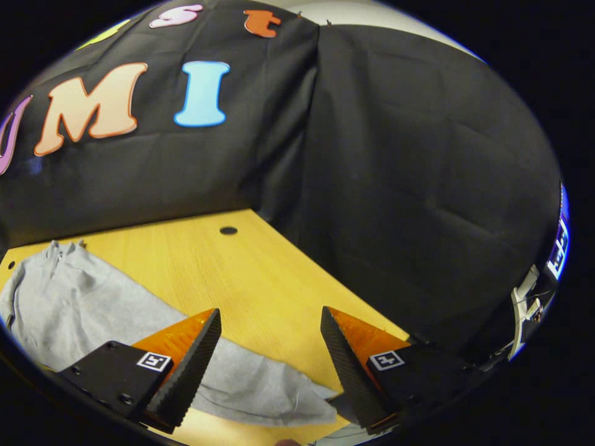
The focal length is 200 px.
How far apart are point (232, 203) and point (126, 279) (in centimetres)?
50.0

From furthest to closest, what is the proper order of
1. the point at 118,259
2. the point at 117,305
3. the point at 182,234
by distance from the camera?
the point at 182,234, the point at 118,259, the point at 117,305

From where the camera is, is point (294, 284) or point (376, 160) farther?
point (376, 160)

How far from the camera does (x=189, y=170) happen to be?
1.834 ft

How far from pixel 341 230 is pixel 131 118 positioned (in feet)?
2.974

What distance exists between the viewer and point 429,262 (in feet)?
1.982

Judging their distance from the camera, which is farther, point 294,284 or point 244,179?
point 244,179

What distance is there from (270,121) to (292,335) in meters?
0.767

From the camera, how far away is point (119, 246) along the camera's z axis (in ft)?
1.287

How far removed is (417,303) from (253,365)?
726 mm

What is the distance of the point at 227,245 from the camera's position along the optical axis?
20.43 inches

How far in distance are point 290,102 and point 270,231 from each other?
0.608 m

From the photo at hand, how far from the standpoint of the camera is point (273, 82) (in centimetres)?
58.9

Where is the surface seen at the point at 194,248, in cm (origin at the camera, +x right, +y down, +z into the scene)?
(-27.5, 7.8, 47.5)

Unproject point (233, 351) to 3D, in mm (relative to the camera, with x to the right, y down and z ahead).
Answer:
(-90, 223, 230)

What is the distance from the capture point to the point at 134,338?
0.183 meters

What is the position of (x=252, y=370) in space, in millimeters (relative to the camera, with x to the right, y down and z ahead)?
(-56, 241, 205)

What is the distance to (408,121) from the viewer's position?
52.8 cm

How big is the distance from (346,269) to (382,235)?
24.3cm

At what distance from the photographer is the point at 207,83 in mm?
459

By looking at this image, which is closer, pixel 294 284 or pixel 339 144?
pixel 294 284

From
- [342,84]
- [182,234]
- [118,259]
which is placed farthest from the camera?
[342,84]

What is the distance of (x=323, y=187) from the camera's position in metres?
0.811
